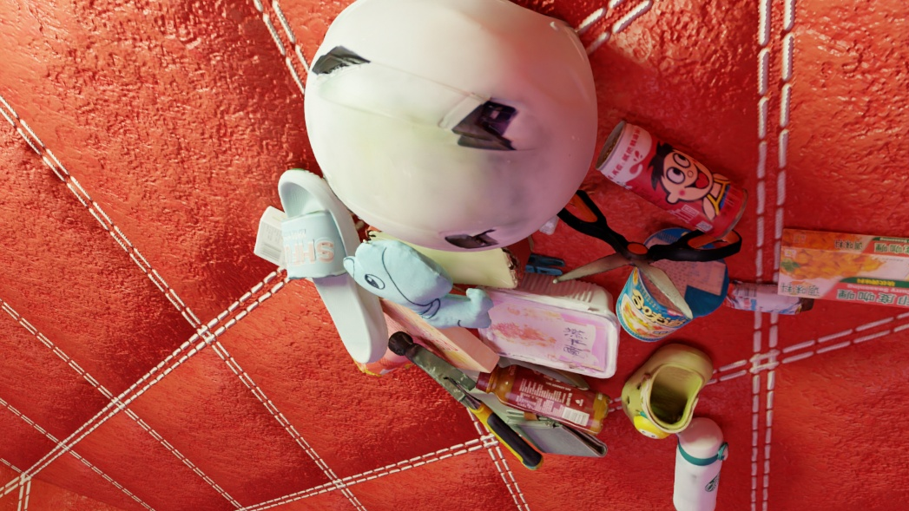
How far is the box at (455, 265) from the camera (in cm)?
87.5
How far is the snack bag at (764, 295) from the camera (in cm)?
84.3
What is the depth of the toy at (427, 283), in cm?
85.2
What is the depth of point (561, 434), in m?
1.130
